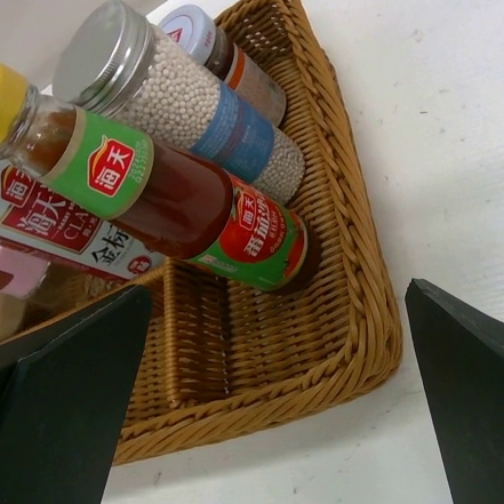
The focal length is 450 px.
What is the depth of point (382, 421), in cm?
23.3
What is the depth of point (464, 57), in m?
0.283
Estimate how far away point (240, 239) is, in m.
0.225
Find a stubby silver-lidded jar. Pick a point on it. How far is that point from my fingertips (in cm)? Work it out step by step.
Where the fingertips would meet: pixel (277, 292), depth: about 14.9 cm
Stubby silver-lidded jar: pixel (121, 69), depth: about 20.1 cm
Ahead = object depth - fingertip depth = 20.1 - 14.9 = 5.2 cm
Right of the fingertips: about -7.2 cm
Down from the fingertips: about -9.3 cm
Distance = sqrt(ahead^2 + right^2 + down^2) = sqrt(5.2^2 + (-7.2)^2 + (-9.3)^2) = 12.9 cm
